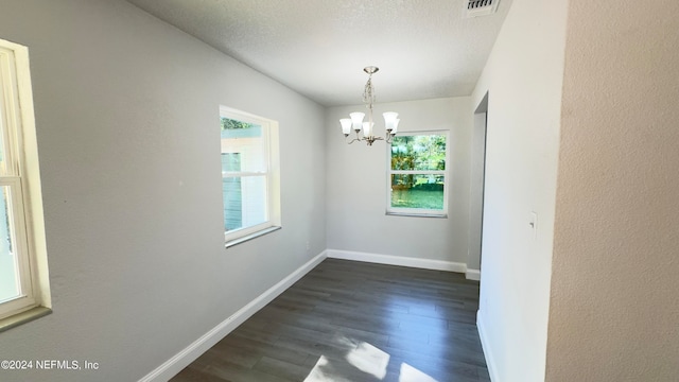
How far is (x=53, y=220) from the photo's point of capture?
1.36 m

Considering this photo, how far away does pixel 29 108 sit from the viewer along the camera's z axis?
128 centimetres

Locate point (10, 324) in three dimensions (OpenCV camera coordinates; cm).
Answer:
(-147, 59, 123)

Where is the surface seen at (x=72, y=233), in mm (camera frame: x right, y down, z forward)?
(-1383, 223, 1427)

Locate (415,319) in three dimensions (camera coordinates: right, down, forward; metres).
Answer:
(0.76, 1.28, 2.74)

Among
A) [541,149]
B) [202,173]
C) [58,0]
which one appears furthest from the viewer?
[202,173]

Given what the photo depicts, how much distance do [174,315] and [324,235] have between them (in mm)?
2743

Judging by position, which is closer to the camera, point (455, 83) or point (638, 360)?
point (638, 360)

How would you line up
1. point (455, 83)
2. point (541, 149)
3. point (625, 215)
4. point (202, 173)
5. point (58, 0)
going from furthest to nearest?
point (455, 83)
point (202, 173)
point (58, 0)
point (541, 149)
point (625, 215)

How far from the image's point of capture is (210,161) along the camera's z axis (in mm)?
2305

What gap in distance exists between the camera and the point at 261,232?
9.93 feet

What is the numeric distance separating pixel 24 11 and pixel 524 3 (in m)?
2.38

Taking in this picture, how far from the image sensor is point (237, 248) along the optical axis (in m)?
2.62

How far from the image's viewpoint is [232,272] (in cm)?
256

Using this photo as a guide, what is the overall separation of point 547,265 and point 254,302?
2626mm

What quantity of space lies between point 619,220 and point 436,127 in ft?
10.6

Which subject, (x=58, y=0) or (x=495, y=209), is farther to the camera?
(x=495, y=209)

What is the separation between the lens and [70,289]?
4.67ft

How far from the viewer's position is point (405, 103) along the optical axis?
13.3 ft

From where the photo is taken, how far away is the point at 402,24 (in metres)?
1.91

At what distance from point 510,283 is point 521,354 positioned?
38 centimetres

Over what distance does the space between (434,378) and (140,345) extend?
6.58 ft

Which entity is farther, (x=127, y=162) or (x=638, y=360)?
(x=127, y=162)
